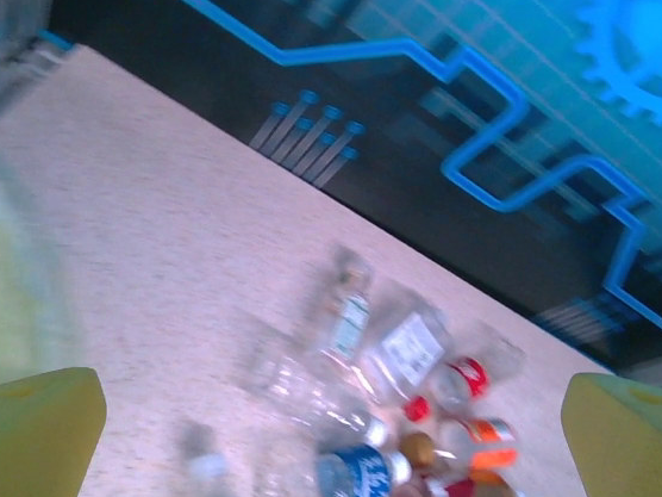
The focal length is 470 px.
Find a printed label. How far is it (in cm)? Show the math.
Location: (413, 348)
Edges: (395, 328), (430, 367)
Span in pixels = √((430 − 395)² + (367 − 328)²) = 52 px
True span ≈ 6.6 cm
Depth = focal length × true span ÷ span in pixels = 470 × 6.6 ÷ 52 = 59.7 cm
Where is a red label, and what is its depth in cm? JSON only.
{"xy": [469, 367], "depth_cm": 61.0}
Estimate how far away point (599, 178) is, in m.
0.607
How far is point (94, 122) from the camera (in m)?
0.543
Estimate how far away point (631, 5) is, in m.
0.451
